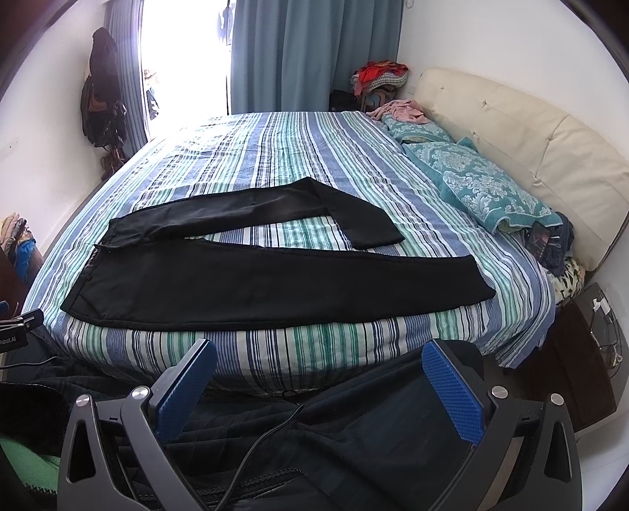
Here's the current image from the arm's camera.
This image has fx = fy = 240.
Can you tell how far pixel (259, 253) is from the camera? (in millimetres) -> Pixel (259, 253) sits about 448 millimetres away.
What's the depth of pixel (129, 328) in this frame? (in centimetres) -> About 30.3 centimetres.
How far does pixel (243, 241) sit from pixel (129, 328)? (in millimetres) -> About 285 millimetres apart.
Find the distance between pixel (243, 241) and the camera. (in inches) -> Looks like 19.1 inches.
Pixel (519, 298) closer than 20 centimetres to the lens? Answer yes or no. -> no
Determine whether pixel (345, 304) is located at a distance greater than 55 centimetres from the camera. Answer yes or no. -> no
